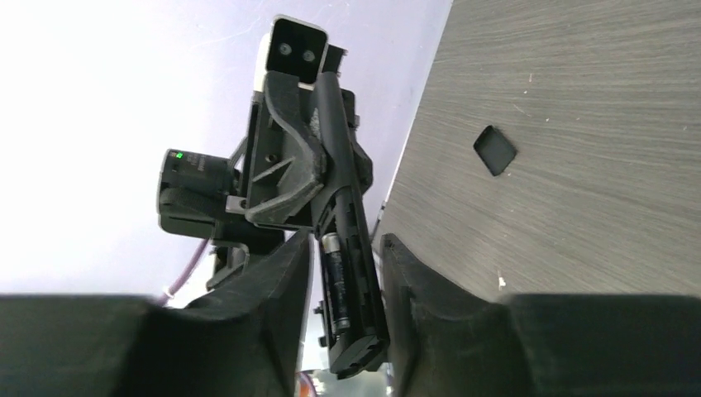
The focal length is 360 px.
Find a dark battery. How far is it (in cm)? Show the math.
Location: (329, 240)
Endpoints: (328, 233), (343, 330)
Apparent span = sqrt((343 - 328)**2 + (330 - 233)**2) = 98 px
Real span ~ 3.6 cm
Distance from the camera = focal length * real span / apparent span = 360 * 3.6 / 98 = 13.2 cm
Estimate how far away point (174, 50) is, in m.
0.576
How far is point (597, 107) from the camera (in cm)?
34.3
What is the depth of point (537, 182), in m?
0.388
